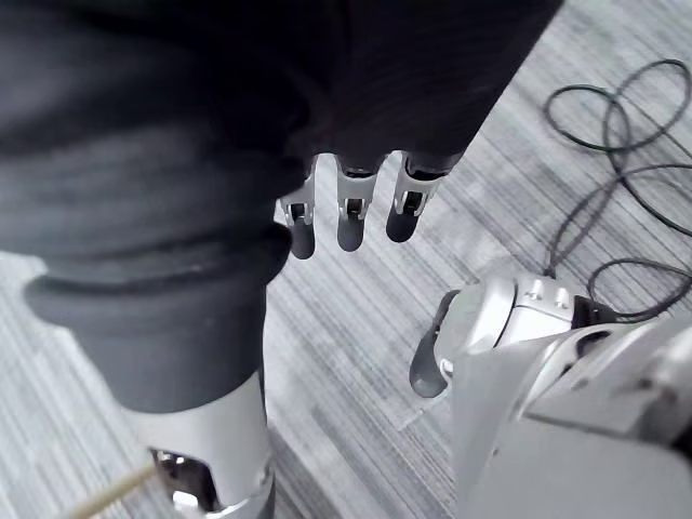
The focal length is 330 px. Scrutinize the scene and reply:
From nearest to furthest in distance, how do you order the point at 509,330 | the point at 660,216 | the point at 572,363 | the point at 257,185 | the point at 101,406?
the point at 257,185 < the point at 572,363 < the point at 509,330 < the point at 660,216 < the point at 101,406

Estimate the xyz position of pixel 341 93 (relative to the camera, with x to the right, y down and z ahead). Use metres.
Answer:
(0.001, -0.033, 0.060)

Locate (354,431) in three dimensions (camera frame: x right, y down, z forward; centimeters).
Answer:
(3.3, 29.4, 60.7)

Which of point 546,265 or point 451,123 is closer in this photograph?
point 451,123

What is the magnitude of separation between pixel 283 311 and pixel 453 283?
1.078 ft

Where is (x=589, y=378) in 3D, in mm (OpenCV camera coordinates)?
(75, 31, 96)

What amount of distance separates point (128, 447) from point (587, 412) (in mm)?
768

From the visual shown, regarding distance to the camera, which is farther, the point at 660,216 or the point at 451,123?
the point at 660,216

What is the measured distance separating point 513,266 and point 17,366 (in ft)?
3.458

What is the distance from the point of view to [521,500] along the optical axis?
0.092 m

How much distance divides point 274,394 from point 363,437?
0.194 m

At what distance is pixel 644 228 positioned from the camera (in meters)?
0.500

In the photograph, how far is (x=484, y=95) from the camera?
77mm

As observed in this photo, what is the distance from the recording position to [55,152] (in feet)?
0.120

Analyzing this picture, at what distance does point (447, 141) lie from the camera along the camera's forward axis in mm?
93

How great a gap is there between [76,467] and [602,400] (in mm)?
923

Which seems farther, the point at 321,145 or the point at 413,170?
the point at 413,170

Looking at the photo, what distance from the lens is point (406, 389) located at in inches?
22.92

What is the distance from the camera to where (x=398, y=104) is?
0.069 metres

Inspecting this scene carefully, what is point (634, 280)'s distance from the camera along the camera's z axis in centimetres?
50.3

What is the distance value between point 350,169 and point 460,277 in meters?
0.486

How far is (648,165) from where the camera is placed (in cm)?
50.1

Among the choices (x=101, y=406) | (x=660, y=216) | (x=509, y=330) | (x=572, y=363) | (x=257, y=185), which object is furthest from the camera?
(x=101, y=406)
